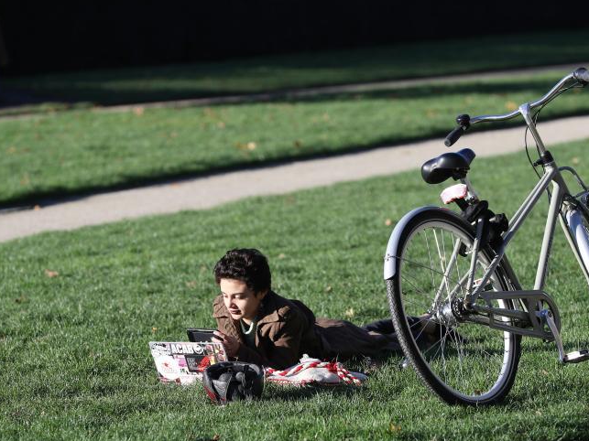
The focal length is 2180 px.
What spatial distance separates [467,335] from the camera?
1201 cm

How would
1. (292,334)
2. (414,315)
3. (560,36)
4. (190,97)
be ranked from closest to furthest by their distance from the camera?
(292,334) < (414,315) < (190,97) < (560,36)

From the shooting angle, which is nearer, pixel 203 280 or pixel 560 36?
pixel 203 280

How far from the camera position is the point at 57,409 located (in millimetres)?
10076

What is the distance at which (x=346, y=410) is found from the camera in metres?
9.75

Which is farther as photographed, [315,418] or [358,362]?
[358,362]

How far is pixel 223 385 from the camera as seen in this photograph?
1009cm

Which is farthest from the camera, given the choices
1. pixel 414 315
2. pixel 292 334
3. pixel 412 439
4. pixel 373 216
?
pixel 373 216

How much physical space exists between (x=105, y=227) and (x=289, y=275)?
434 cm

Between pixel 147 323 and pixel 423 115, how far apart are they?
18.7 metres

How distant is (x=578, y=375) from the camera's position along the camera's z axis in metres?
10.6

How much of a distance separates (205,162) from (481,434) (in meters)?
16.1

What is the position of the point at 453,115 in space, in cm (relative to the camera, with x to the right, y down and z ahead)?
(231, -152, 3153)

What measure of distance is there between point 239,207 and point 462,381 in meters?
9.98

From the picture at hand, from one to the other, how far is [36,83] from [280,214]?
27.2 m

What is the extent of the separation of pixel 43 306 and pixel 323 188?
818 centimetres

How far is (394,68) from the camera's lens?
47.4m

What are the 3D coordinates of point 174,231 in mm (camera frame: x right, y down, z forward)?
(-1004, 96, 18222)

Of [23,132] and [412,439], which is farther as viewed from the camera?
[23,132]

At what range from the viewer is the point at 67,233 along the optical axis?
1842 cm

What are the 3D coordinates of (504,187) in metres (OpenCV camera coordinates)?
(2.00, -0.32, 20.77)

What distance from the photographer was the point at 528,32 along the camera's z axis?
218 feet

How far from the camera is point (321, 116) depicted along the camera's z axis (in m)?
31.8
